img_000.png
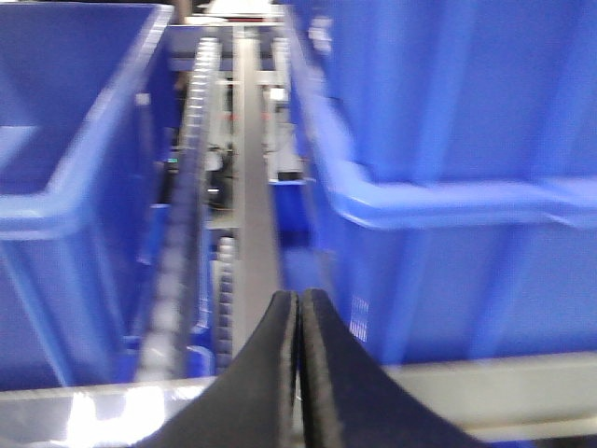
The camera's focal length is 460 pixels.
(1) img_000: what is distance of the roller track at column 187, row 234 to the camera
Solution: 0.50 m
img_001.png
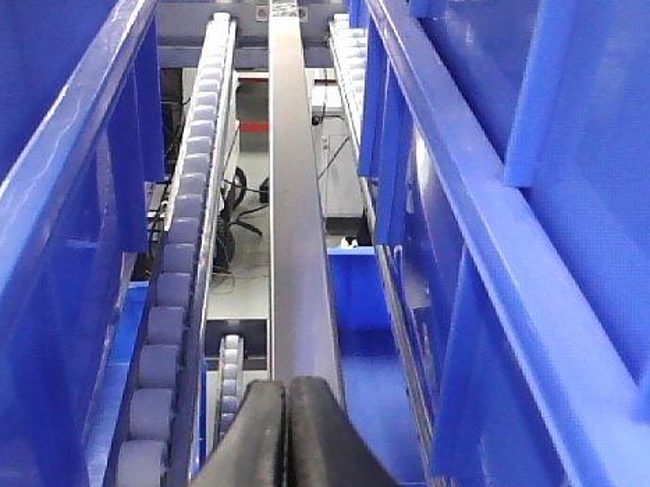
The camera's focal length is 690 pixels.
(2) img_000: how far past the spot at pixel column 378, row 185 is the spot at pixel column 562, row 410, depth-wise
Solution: 0.11 m
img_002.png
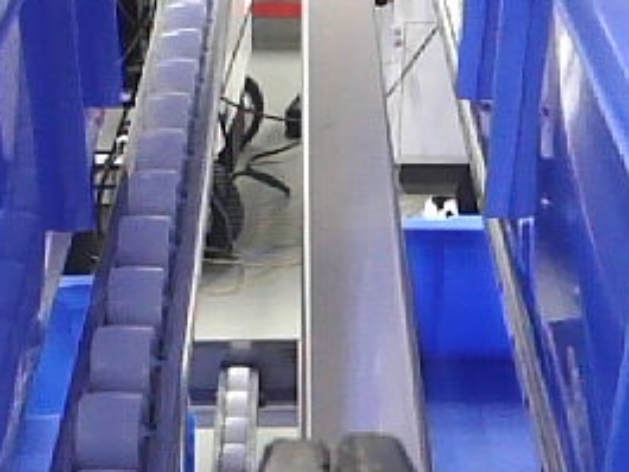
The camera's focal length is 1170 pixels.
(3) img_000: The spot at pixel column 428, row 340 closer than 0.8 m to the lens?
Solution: yes
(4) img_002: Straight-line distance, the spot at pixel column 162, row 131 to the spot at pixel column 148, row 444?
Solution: 0.20 m
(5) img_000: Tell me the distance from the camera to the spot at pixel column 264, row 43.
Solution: 1.20 m
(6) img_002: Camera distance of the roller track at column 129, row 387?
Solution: 0.42 m
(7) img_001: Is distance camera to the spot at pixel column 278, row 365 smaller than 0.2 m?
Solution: no
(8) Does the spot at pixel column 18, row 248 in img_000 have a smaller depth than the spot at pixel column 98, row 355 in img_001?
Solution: yes
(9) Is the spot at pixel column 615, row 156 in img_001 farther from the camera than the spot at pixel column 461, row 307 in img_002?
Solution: no
